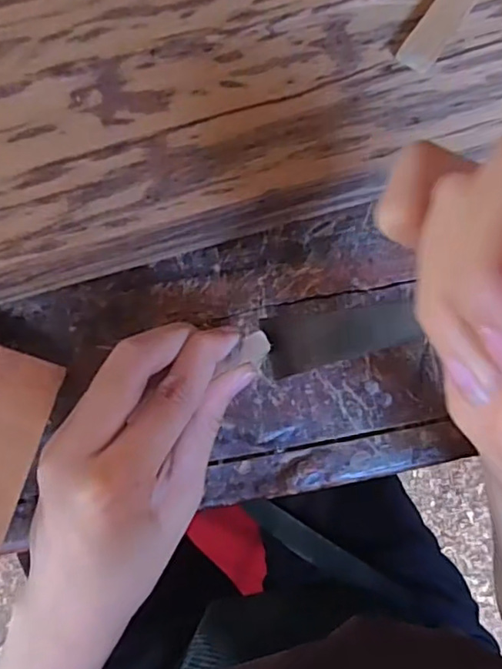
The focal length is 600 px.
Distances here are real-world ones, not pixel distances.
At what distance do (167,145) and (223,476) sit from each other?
154 mm

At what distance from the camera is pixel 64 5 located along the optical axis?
0.268 metres

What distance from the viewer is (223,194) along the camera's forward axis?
254 millimetres

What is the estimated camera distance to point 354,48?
267mm

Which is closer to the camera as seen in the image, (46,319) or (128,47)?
(128,47)

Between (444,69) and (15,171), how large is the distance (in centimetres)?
19.0

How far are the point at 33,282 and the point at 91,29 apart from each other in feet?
0.370

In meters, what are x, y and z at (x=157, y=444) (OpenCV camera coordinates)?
(-0.034, 0.041, 0.217)

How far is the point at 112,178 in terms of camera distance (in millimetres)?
251

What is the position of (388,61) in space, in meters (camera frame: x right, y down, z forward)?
(0.060, -0.119, 0.266)

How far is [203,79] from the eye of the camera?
0.856ft

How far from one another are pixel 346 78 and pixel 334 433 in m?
0.160

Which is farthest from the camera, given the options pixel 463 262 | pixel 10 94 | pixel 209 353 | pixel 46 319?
pixel 46 319

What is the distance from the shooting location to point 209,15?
0.881ft

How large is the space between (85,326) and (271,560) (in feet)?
1.103

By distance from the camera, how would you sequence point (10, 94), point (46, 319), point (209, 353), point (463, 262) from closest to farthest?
point (463, 262) < point (209, 353) < point (10, 94) < point (46, 319)

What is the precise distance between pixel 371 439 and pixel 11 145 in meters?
0.206

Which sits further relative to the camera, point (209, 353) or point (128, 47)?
point (128, 47)

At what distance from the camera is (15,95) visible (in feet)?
0.843

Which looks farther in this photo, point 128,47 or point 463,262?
point 128,47

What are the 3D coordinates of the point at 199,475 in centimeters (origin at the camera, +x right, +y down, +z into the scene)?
(-2.2, 5.9, 24.5)

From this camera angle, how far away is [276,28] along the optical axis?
267 mm

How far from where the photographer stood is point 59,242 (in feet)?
0.811
